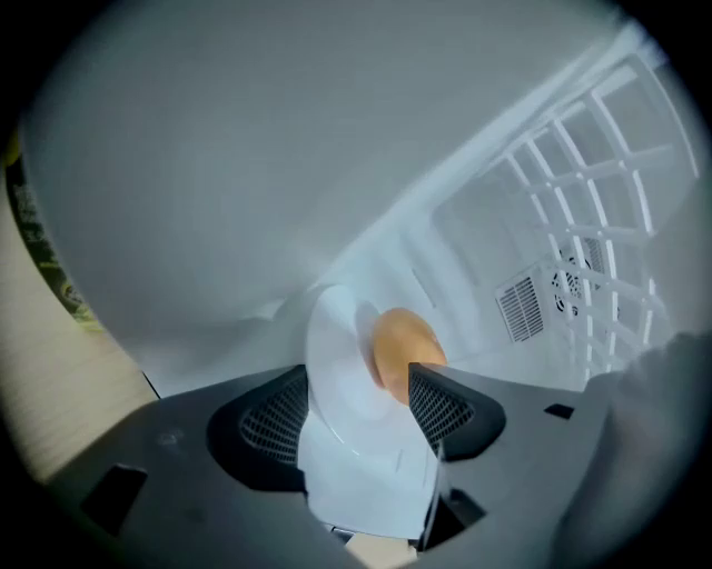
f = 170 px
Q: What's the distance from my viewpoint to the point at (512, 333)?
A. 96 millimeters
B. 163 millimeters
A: B. 163 millimeters
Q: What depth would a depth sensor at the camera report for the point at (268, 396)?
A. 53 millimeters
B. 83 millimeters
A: A. 53 millimeters
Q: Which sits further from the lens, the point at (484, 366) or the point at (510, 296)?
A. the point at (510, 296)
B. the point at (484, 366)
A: B. the point at (484, 366)
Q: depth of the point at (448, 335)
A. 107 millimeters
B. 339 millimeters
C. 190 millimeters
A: C. 190 millimeters
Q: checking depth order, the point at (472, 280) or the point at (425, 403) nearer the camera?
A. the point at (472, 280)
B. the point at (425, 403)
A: B. the point at (425, 403)
